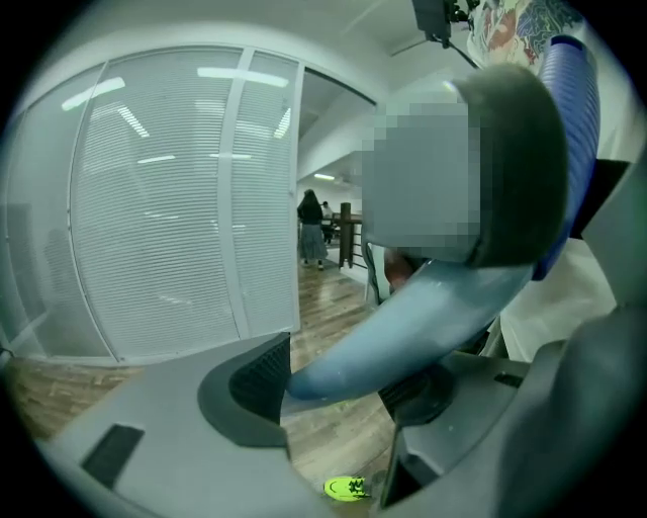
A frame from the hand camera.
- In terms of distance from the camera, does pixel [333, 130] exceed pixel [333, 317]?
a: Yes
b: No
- a
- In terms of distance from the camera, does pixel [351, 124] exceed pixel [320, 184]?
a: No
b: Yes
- a
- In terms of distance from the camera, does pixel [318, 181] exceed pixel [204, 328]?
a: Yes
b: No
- a
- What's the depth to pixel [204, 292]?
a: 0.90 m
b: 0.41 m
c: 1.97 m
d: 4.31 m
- a
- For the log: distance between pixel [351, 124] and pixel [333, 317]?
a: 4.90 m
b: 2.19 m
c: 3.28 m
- c
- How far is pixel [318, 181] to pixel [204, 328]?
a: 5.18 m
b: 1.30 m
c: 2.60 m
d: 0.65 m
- a
